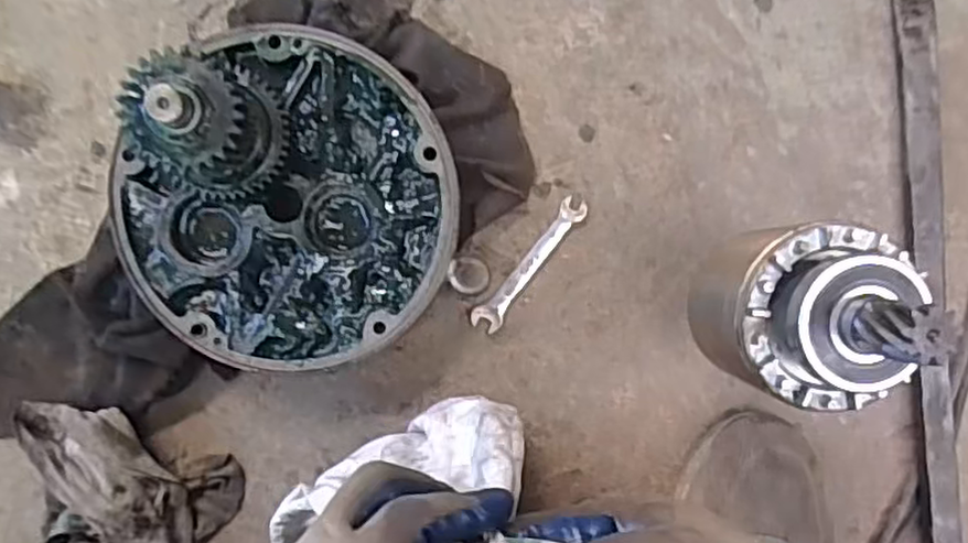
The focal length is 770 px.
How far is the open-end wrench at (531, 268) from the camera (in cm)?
55.2
